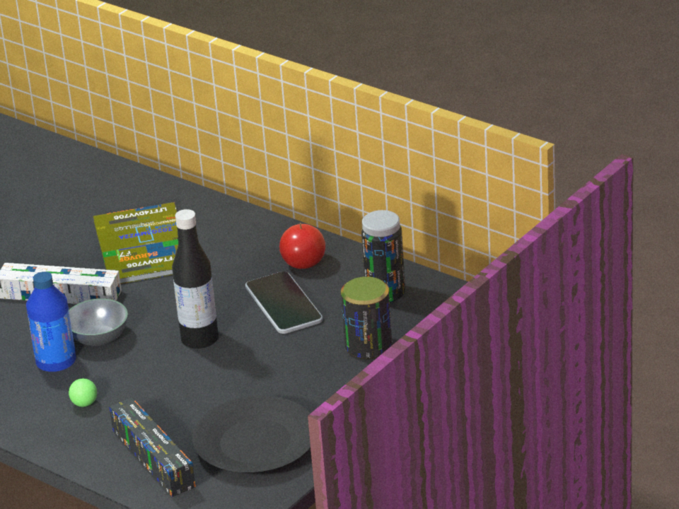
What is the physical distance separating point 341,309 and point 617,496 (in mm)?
539

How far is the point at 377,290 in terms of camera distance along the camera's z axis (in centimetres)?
359.8

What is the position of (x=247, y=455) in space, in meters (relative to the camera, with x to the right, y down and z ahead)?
(-0.135, 0.296, 3.449)

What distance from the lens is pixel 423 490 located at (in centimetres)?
325.2

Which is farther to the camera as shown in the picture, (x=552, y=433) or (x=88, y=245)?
(x=88, y=245)

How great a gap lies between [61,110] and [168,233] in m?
0.499

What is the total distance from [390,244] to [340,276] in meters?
0.168

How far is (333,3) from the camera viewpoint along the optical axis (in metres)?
6.024

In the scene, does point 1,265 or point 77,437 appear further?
point 1,265

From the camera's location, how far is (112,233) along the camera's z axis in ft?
13.022

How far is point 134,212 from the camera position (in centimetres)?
402.1

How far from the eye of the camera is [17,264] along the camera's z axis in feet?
12.641

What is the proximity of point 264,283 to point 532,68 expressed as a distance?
200.7 centimetres

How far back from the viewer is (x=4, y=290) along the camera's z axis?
3.835 m

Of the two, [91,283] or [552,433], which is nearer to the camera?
[552,433]

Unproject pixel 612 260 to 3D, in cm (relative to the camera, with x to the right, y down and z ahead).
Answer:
(40.9, 0.9, 351.2)

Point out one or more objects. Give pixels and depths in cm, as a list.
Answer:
- box [64,281]: 380.3 cm
- can [366,317]: 359.0 cm

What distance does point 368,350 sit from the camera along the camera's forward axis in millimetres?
3624
